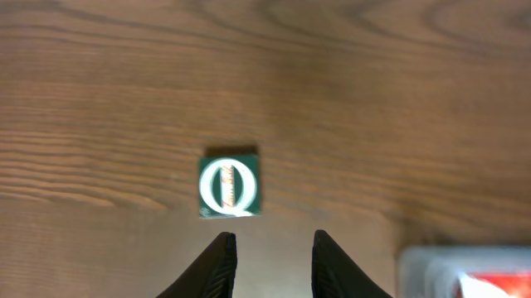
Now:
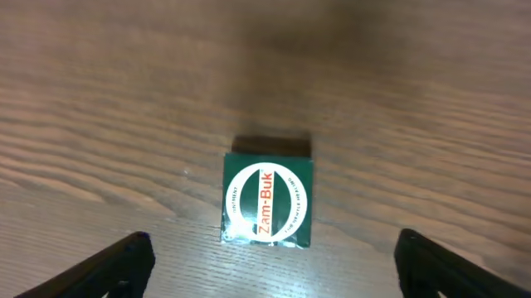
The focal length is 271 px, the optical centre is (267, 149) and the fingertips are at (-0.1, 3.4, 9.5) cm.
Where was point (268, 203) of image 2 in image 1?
[231, 187]
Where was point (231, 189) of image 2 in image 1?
[203, 180]
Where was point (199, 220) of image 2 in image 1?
[184, 210]
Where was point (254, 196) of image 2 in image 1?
[219, 183]
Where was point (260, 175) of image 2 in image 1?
[224, 169]
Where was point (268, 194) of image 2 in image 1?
[231, 181]
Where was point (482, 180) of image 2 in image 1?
[373, 160]
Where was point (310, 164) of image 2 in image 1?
[256, 158]
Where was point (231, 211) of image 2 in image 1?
[205, 195]
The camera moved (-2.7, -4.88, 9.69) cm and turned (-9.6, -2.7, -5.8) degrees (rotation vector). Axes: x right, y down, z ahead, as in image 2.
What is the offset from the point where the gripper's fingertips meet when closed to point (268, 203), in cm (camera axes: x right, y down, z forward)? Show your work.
In image 1: (231, 187)
Lens distortion: small
With the camera's turn undone = (231, 187) rotated by (9.6, 2.7, 5.8) degrees = (243, 138)
Disparity in y = 138 - 203 = -65 px
Pixels from centre = 138 - 149 = -11 px
Depth = (focal length × move down - pixels from centre × move ahead) / disparity = (271 × (-4.88) - (-11) × 9.69) / (-65) = (-1322.48 - (-106.59)) / (-65) = -1215.89 / (-65) = 18.7 cm
Right of the camera = (x - centre x) × depth / focal length = (268 - 267) × 18.7 / 271 = 0.1 cm
Down from the camera = (y - centre y) × depth / focal length = (203 - 149) × 18.7 / 271 = 3.7 cm
Offset = (right, down, depth) - fingertips = (0.1, 3.7, 18.7) - (-0.1, 3.4, 9.5) = (0.2, 0.3, 9.2) cm
Between the fingers? no
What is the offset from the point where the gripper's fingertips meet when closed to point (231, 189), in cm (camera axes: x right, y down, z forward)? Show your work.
In image 1: (203, 180)
Lens distortion: small
With the camera's turn undone = (203, 180) rotated by (9.6, 2.7, 5.8) degrees = (216, 129)
Disparity in y = 129 - 189 = -60 px
Pixels from centre = 129 - 149 = -20 px
Depth = (focal length × move down - pixels from centre × move ahead) / disparity = (271 × (-4.88) - (-20) × 9.69) / (-60) = (-1322.48 - (-193.8)) / (-60) = -1128.68 / (-60) = 18.8 cm
Right of the camera = (x - centre x) × depth / focal length = (231 - 267) × 18.8 / 271 = -2.5 cm
Down from the camera = (y - centre y) × depth / focal length = (189 - 149) × 18.8 / 271 = 2.8 cm
Offset = (right, down, depth) - fingertips = (-2.5, 2.8, 18.8) - (-0.1, 3.4, 9.5) = (-2.4, -0.6, 9.3) cm
Between the fingers? no
